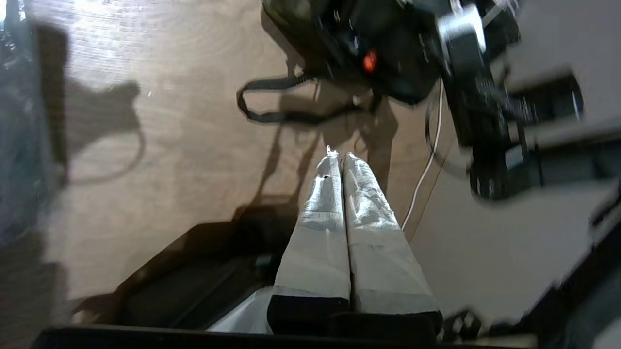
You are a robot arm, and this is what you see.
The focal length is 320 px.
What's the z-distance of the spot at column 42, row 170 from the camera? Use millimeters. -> roughly 398 millimetres
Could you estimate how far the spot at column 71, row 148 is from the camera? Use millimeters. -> roughly 436 millimetres
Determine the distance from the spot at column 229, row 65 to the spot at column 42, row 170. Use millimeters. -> roughly 301 millimetres
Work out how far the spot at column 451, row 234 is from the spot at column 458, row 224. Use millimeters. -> roughly 39 millimetres
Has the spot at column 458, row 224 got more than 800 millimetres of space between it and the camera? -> yep
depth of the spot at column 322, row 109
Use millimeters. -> roughly 670 millimetres
